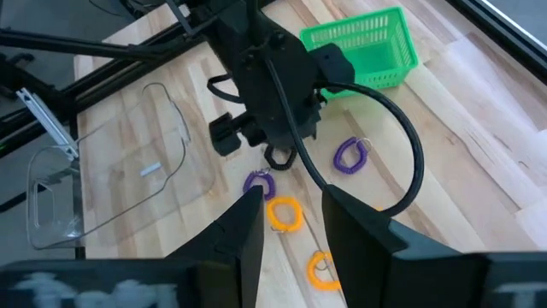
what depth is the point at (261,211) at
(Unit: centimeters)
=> 8.7
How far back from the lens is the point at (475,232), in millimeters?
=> 320
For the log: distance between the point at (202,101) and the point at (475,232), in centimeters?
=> 45.8
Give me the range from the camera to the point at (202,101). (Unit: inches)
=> 20.4
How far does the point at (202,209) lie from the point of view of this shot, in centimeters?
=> 43.4
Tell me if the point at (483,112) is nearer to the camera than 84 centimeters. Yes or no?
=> Yes.
